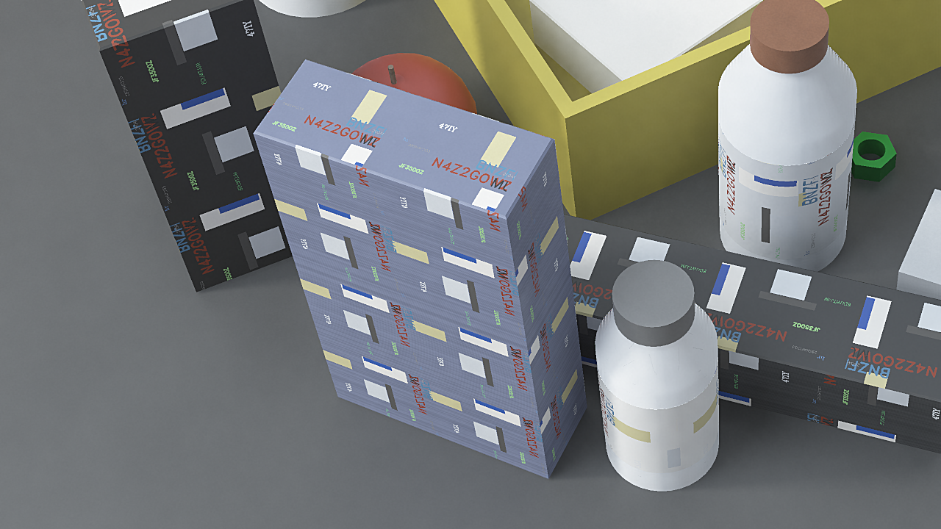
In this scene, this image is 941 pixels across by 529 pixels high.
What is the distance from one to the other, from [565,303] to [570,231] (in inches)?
3.29

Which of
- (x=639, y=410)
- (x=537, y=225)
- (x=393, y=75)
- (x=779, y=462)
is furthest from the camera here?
(x=393, y=75)

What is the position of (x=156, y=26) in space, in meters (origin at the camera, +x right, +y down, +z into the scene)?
(-0.120, -0.091, 0.730)

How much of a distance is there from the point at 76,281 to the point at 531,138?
0.297 metres

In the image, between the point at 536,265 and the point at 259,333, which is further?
the point at 259,333

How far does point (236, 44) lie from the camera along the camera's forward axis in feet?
2.460

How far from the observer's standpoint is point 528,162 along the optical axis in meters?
0.650

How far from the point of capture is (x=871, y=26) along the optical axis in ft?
2.753

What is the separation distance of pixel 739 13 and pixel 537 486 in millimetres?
244

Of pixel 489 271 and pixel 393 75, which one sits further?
pixel 393 75

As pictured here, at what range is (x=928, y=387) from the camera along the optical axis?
0.741 m

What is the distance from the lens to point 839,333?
760mm

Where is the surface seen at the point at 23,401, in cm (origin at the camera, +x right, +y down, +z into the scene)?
(-19.5, 6.0, 83.4)

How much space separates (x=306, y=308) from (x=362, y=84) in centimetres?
18.9

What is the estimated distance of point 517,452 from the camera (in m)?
0.775

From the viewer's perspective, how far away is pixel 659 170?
0.851 metres

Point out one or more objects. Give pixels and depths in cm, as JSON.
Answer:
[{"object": "bottle", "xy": [786, 139], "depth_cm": 75.1}, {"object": "nut", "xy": [876, 148], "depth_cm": 85.6}]

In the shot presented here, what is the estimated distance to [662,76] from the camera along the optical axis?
2.633 ft
